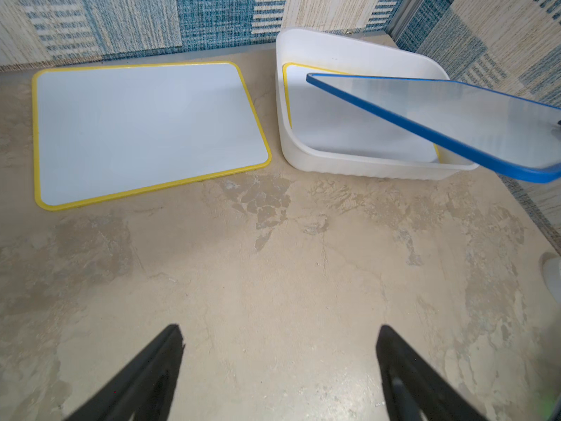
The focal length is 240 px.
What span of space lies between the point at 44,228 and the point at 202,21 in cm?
38.5

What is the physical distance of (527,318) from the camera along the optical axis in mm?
386

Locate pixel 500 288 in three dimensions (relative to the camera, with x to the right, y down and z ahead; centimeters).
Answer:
(36.9, 12.1, 39.4)

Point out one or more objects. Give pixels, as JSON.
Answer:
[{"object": "blue-rimmed whiteboard", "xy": [465, 117]}, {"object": "yellow-rimmed whiteboard", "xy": [338, 120]}]

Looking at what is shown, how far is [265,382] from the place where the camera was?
0.27m

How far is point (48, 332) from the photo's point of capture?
0.787 ft

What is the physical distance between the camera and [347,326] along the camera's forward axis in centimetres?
31.1

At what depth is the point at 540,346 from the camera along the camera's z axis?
1.225 feet

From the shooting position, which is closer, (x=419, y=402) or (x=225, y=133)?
(x=419, y=402)

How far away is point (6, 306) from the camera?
240mm

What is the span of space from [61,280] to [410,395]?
33.0 cm

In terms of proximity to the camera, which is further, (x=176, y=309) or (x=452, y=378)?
(x=452, y=378)

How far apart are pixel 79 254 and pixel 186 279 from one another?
4.68 inches

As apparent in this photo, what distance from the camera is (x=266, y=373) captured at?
0.27 metres

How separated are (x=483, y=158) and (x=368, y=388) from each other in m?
0.27

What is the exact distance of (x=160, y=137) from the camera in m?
0.34

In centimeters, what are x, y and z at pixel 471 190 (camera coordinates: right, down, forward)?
(37.5, -3.8, 46.0)

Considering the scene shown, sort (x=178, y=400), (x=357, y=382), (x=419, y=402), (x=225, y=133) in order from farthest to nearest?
(x=225, y=133), (x=357, y=382), (x=178, y=400), (x=419, y=402)
